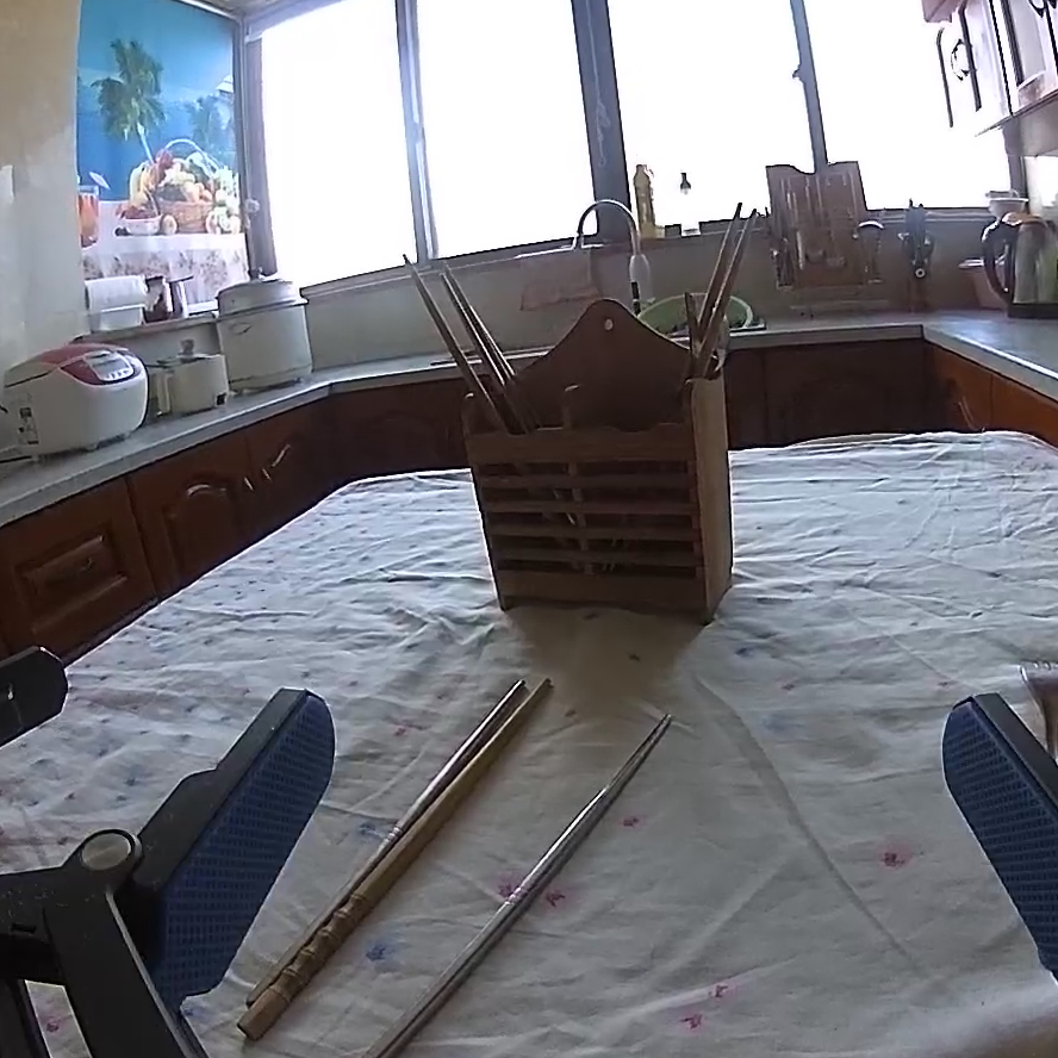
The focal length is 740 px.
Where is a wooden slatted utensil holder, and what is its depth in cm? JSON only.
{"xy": [608, 505], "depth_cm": 42.0}
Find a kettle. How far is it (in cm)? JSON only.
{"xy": [1019, 247], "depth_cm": 143.6}
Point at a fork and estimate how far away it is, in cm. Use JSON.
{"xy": [1051, 677], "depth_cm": 28.5}
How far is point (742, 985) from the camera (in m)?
0.178
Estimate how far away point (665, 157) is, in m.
2.168
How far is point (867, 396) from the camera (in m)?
1.521
